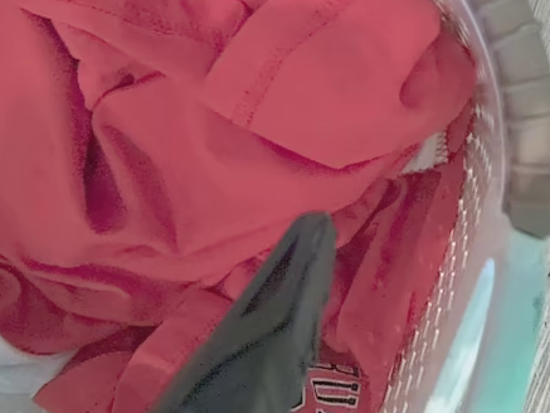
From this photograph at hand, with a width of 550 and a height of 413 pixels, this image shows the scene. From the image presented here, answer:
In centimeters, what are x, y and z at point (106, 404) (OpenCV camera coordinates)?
(-6.1, 7.4, 27.1)

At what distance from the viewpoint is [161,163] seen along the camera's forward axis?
0.228 meters

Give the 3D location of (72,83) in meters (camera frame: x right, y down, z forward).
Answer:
(-0.070, -0.044, 0.242)

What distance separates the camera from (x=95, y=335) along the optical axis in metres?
0.281

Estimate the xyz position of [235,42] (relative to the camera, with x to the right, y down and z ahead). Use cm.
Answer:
(-1.2, -5.0, 19.5)

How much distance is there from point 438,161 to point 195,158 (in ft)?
0.273

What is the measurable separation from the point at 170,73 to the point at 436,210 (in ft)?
0.335

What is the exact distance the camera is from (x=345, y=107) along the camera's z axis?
0.610 feet

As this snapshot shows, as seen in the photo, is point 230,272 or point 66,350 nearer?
point 230,272

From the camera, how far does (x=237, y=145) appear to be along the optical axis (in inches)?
8.45

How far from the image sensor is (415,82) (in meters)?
0.184

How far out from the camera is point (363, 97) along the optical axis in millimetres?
184

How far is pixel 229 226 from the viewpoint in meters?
0.226

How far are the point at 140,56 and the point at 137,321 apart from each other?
0.357ft

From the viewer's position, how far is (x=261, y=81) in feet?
0.630

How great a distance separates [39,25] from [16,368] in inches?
5.36

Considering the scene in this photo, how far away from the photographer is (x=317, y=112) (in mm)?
189

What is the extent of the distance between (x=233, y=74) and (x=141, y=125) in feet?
0.150

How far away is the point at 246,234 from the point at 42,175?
0.075 metres
